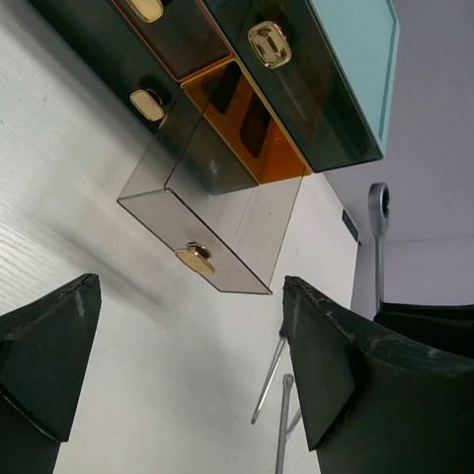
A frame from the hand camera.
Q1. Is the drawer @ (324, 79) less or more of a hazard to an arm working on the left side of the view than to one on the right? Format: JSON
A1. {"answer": "less"}

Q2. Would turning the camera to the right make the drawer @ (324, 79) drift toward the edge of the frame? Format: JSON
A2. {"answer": "no"}

